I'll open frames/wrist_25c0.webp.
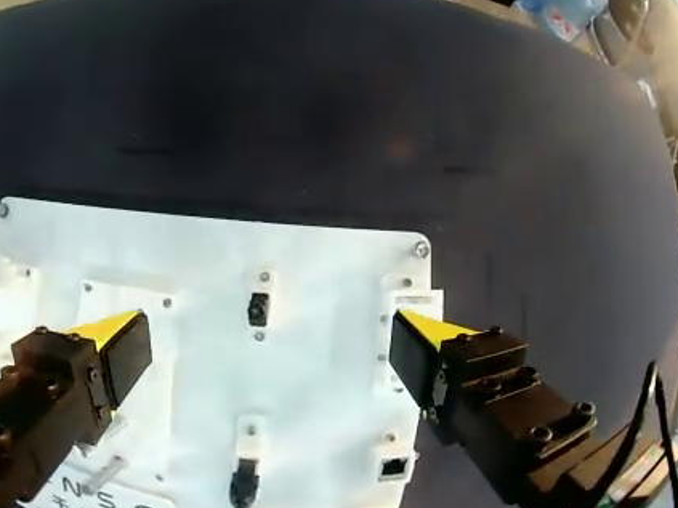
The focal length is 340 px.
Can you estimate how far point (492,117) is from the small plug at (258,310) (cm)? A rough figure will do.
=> Straight line: 21 centimetres.
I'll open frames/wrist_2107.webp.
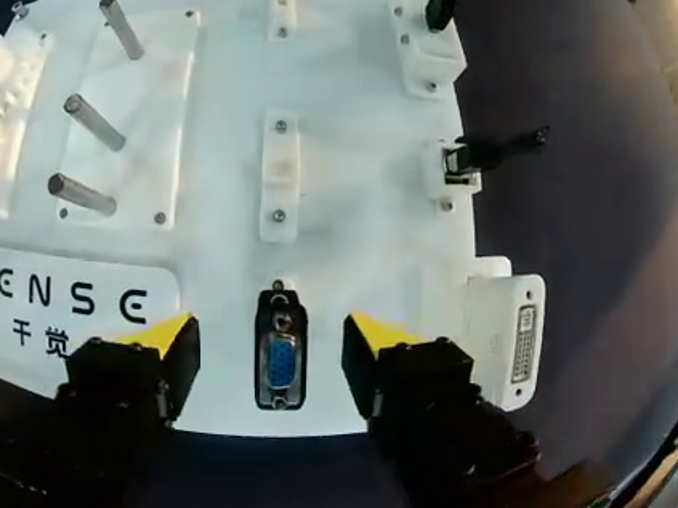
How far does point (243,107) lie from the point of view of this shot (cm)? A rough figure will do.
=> Close to 14 centimetres.
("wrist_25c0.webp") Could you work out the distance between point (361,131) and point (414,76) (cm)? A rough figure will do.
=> About 7 centimetres.
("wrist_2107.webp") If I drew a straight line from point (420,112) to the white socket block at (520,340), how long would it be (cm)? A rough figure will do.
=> 12 centimetres or so.
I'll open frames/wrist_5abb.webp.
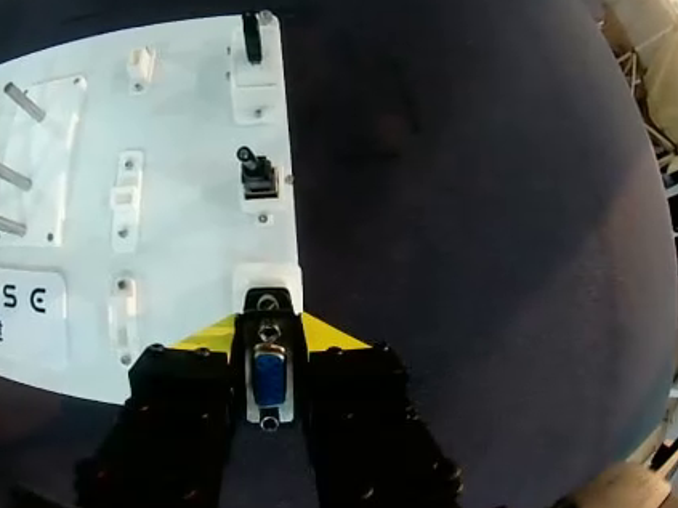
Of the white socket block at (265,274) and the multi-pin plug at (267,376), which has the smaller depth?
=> The multi-pin plug sits closer.
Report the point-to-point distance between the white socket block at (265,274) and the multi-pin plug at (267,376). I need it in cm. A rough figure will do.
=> ~8 centimetres
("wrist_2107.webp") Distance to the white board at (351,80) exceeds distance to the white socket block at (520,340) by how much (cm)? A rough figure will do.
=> Roughly 6 centimetres.
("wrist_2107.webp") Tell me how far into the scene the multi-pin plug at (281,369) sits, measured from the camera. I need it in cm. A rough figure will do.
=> Roughly 10 centimetres.
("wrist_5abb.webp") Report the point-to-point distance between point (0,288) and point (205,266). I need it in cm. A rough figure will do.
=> The distance is about 15 centimetres.
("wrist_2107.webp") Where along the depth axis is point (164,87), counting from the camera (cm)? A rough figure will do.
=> Point (164,87) sits about 13 centimetres away.
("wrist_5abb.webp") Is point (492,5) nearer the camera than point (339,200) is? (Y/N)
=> N
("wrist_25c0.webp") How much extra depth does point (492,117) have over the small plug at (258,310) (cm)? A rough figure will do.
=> 7 centimetres.
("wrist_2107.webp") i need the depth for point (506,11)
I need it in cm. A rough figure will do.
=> 18 centimetres or so.
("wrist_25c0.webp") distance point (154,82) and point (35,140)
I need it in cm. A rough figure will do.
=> Somewhere around 10 centimetres.
